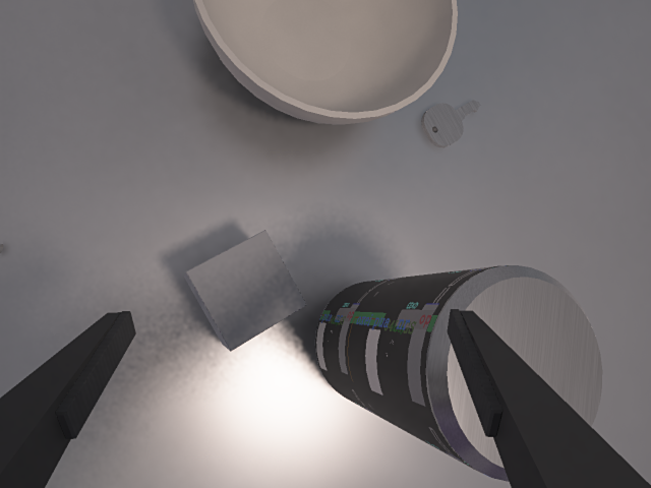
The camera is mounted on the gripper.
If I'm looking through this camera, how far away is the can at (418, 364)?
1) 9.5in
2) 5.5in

2)

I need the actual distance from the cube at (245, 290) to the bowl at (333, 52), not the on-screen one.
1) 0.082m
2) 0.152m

2)

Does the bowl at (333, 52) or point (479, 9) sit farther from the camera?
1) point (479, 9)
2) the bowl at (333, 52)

1)

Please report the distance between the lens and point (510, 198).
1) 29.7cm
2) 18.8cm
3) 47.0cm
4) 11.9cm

1)

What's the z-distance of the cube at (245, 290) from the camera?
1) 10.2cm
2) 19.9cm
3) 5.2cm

2)

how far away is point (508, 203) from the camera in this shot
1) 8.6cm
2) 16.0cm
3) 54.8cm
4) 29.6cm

4)

